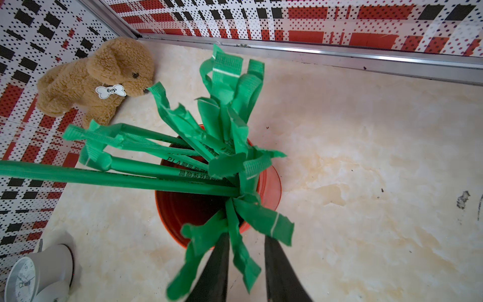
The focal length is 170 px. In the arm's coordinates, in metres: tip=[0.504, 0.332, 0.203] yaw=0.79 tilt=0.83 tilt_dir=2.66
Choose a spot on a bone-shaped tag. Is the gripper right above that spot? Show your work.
Bone-shaped tag: at (111, 91)
Spot straight below the gripper: (246, 244)
Error right in the image ≈ -0.355 m
Error up in the image ≈ 0.249 m
Image right, in the arm's axes = (cos(yaw), sin(yaw)) = (cos(0.79), sin(0.79)) = (0.704, 0.710)
Image up, in the arm's axes = (-sin(yaw), cos(yaw)) = (-0.710, 0.704)
Move = error right * image right + error up * image up = -0.355 * (0.704, 0.710) + 0.249 * (-0.710, 0.704) = (-0.427, -0.077) m
Target = tip + move = (0.504, 0.332) + (-0.427, -0.077) = (0.077, 0.255) m
Distance to move = sqrt((-0.427)^2 + (-0.077)^2) = 0.434 m
Lined up (within 0.02 m)? 0.434 >= 0.02, so no
